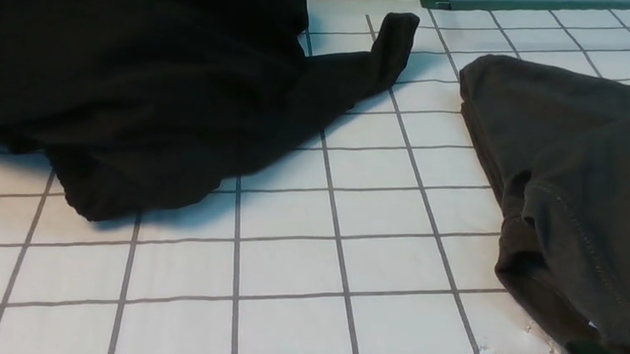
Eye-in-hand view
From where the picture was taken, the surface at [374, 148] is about four hundred twenty-eight millimetres away.
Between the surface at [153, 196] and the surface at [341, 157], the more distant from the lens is the surface at [341, 157].
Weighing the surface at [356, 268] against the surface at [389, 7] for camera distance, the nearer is the surface at [356, 268].
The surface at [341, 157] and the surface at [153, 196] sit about one hundred thirteen millimetres from each other.
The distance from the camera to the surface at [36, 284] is three hundred twenty-eight millimetres.
